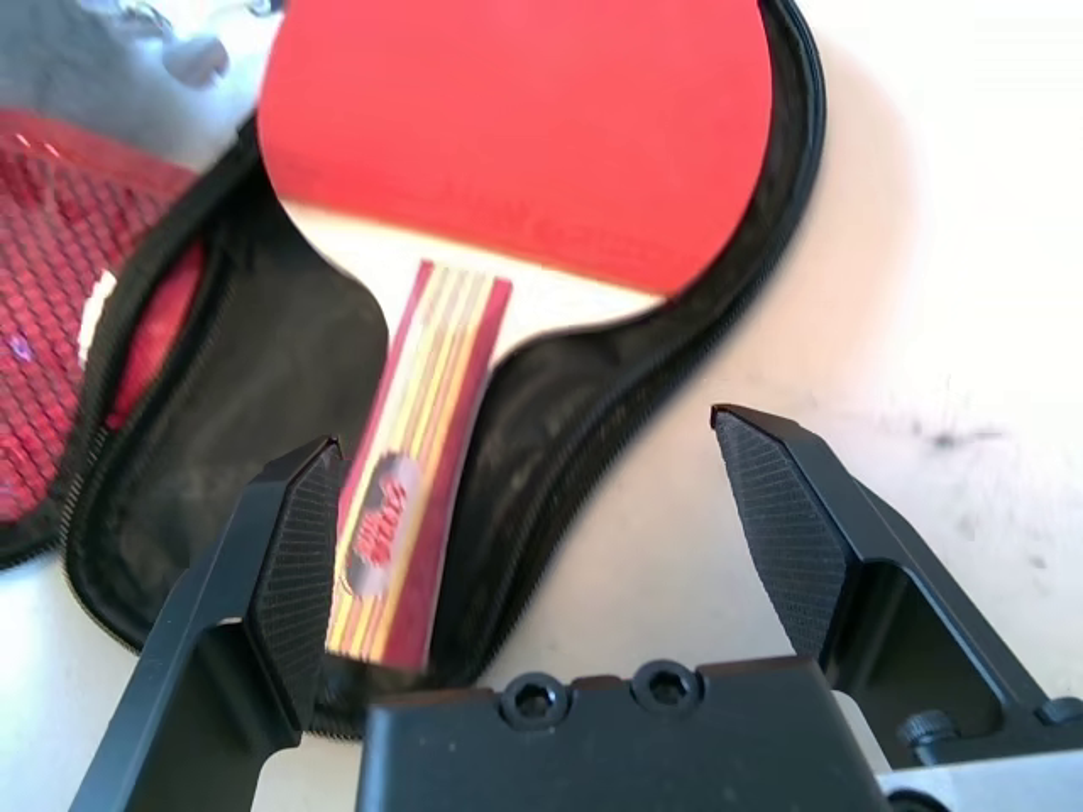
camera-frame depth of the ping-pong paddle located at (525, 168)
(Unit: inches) 7.4 inches, roughly.
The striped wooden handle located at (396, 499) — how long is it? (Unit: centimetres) Somewhere around 10.0 centimetres.
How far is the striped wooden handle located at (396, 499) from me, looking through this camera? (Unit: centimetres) Close to 16.0 centimetres.
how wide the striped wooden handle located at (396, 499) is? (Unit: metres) 0.025 metres, roughly.
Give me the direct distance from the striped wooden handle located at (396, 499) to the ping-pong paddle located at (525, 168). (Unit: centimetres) Around 9.8 centimetres, point to point.
